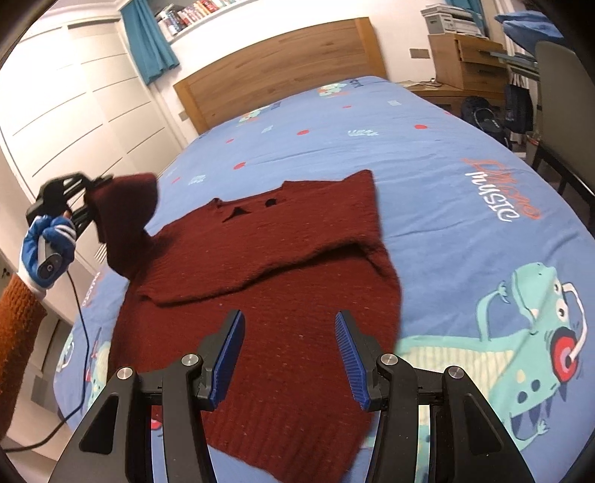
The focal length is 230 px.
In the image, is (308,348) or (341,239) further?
(341,239)

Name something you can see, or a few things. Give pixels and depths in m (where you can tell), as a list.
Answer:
- wooden headboard (281,64): 1.295 m
- blue printed bed cover (466,155): 0.380 m
- dark red knitted sweater (267,297): 0.280 m
- blue glove (47,245)
- high shelf (191,15)

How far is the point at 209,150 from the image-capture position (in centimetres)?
98.7

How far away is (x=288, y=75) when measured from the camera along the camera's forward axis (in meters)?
1.355

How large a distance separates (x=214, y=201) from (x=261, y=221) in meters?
0.179

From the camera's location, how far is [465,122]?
515mm

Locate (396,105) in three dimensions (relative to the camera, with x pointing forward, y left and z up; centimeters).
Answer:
(71.9, -37.4, 51.5)

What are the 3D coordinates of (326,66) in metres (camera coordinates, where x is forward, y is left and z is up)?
(1.291, -0.205, 1.221)

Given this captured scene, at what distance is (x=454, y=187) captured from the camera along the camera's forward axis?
1.057ft

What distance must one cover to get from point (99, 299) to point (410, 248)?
0.720 m

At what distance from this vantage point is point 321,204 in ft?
1.171

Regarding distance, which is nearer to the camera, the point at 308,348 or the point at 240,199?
the point at 308,348

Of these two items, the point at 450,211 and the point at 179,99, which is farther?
the point at 179,99

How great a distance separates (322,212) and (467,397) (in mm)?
309

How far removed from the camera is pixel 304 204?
0.372m

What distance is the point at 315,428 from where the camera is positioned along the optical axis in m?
0.159

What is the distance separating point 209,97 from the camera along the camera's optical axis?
1.465m
